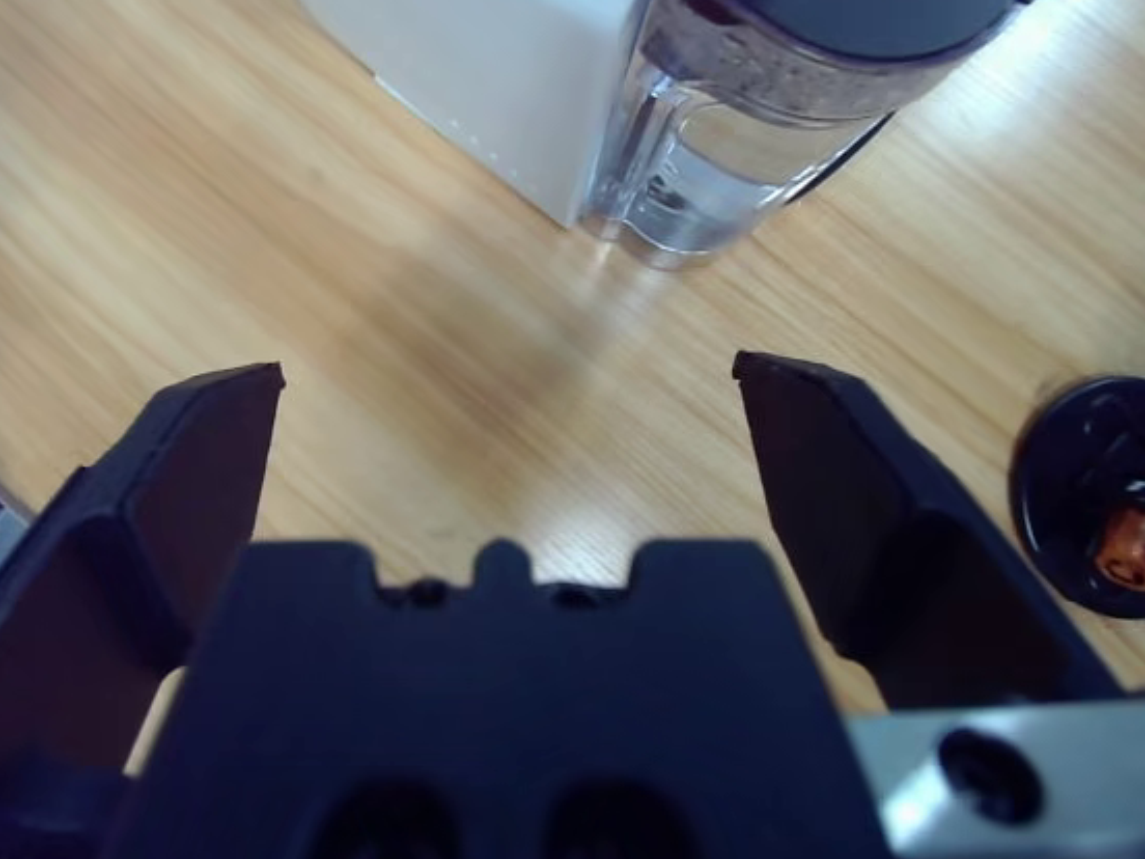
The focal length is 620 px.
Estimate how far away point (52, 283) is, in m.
0.30
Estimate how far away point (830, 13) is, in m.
0.13
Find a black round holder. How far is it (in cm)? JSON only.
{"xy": [1085, 492], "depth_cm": 27.2}
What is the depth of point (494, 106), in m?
0.24
